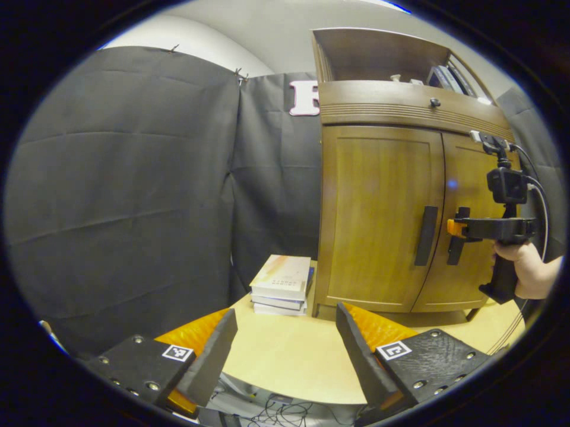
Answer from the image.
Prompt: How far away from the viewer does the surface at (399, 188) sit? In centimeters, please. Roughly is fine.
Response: Close to 41cm.

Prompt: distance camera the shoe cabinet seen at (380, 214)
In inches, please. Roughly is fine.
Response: It's roughly 17in from the lens.

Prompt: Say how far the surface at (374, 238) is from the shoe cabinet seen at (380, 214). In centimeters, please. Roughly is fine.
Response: 7cm

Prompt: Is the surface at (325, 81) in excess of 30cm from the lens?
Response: Yep.

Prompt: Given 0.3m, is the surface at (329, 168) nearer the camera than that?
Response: Nope.

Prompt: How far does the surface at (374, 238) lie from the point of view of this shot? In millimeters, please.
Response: Somewhere near 463mm.

